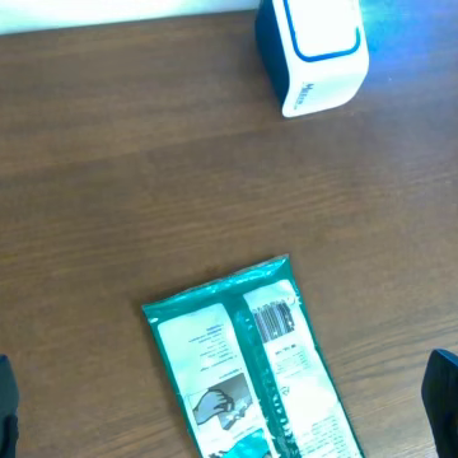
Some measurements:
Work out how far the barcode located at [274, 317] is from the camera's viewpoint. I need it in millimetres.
Approximately 368 millimetres.
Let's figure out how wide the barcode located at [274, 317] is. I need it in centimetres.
Approximately 3.3 centimetres.
